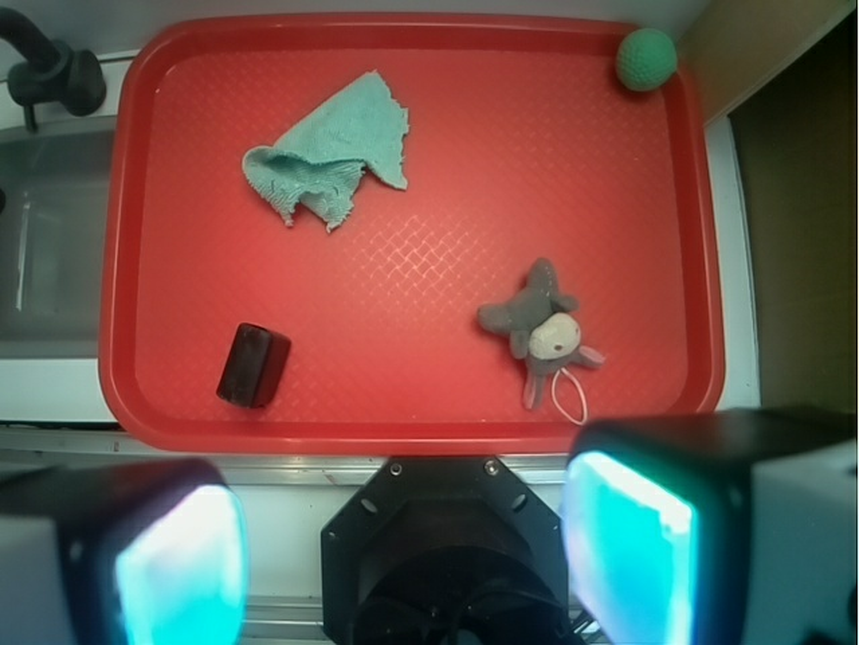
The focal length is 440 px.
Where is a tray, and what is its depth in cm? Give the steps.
Pixel: (443, 200)
Edges: (106, 234), (714, 234)
Size in pixels = 714 - 106 = 608 px
Actual size ≈ 43.8 cm
Distance from the camera = focal length * actual size / size in pixels = 440 * 43.8 / 608 = 31.7 cm
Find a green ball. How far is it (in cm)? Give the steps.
Pixel: (646, 61)
Edges: (646, 28), (646, 92)
Size in pixels = 92 - 28 = 64 px
Actual size ≈ 4.5 cm
Distance from the camera = focal length * actual size / size in pixels = 440 * 4.5 / 64 = 30.9 cm
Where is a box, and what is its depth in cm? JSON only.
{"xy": [254, 364], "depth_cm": 27.0}
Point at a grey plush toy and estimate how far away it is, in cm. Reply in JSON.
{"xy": [545, 323], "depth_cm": 28.2}
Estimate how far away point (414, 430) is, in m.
0.296
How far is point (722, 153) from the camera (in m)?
0.335
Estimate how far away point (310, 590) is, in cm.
29.6
